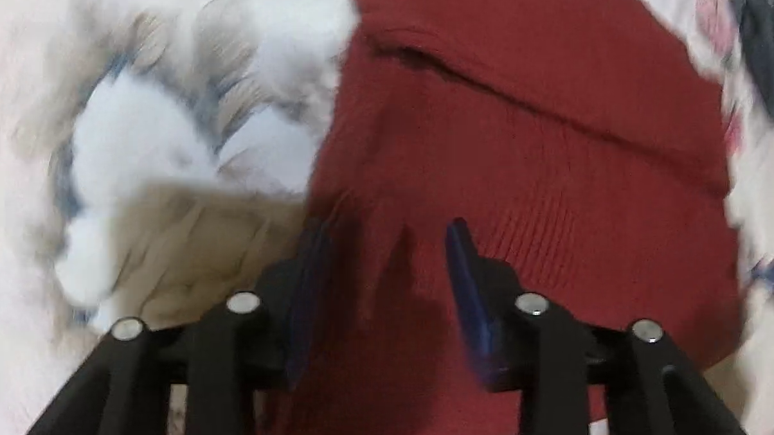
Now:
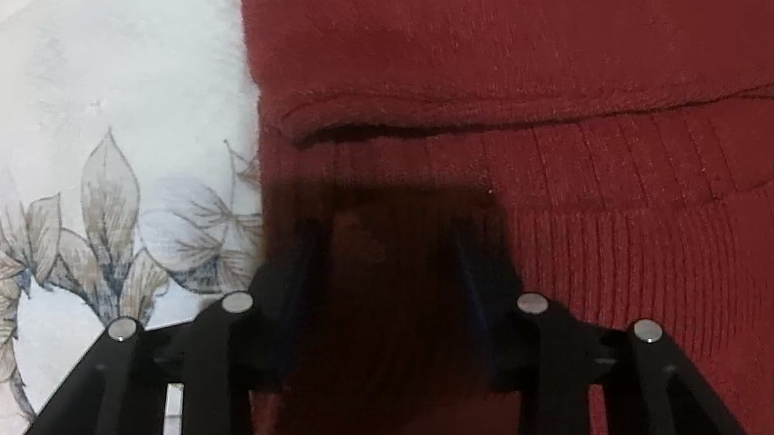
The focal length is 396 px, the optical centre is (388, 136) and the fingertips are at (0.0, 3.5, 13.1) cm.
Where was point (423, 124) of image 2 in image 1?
[457, 70]
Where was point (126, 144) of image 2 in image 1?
[249, 4]
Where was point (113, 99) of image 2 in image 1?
out of view
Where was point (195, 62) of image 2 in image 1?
out of view
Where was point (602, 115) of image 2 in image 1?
[555, 119]
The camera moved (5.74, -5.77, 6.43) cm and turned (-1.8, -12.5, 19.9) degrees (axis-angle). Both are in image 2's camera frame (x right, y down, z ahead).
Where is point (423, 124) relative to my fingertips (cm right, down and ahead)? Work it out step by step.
In image 1: (457, 70)
Lens distortion: small
With the camera's turn undone = (457, 70) rotated by (1.8, 12.5, -19.9) degrees = (519, 17)
Disparity in y = 17 - 124 = -107 px
Pixels from centre = 17 - 136 = -119 px
Depth = (focal length * move down - pixels from centre * move ahead) / disparity = (396 * (-5.77) - (-119) * 6.43) / (-107) = (-2284.92 - (-765.17)) / (-107) = -1519.75 / (-107) = 14.2 cm
Right of the camera = (x - centre x) * depth / focal length = (423 - 388) * 14.2 / 396 = 1.3 cm
Down from the camera = (y - centre y) * depth / focal length = (124 - 136) * 14.2 / 396 = -0.4 cm
From the fingertips = (right, down, depth) - fingertips = (1.3, -0.4, 14.2) - (0.0, 3.5, 13.1) = (1.3, -3.9, 1.1) cm
Between the fingers? no
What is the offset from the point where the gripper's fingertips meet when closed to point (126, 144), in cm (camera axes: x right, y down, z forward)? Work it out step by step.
In image 1: (249, 4)
Lens distortion: too large to triangulate
Depth by eye: about 13.9 cm
Right of the camera: about -11.0 cm
Down from the camera: about 0.3 cm
From the fingertips = (right, down, depth) - fingertips = (-11.0, 0.3, 13.9) - (0.0, 3.5, 13.1) = (-11.0, -3.2, 0.8) cm
Between the fingers? no
